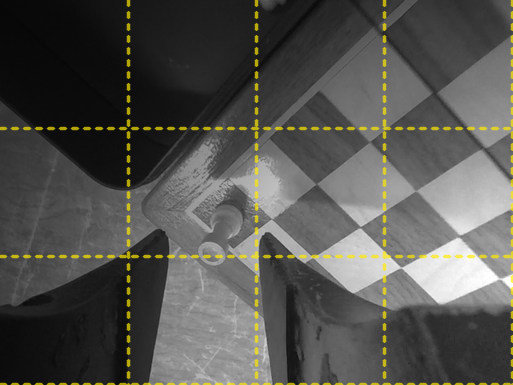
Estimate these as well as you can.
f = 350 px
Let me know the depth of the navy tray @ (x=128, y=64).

6.9 inches

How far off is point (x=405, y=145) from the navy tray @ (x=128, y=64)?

5.4 inches

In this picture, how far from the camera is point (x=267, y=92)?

5.8 inches

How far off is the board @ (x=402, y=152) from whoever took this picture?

5.9 inches

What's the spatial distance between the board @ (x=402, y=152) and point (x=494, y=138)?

1.3 inches

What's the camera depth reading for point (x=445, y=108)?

5.5 inches

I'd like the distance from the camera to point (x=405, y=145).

5.8 inches

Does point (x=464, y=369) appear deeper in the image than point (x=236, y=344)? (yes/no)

No

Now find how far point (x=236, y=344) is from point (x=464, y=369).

10.0 inches

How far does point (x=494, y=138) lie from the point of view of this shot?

5.5 inches

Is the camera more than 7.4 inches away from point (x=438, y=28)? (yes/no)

No

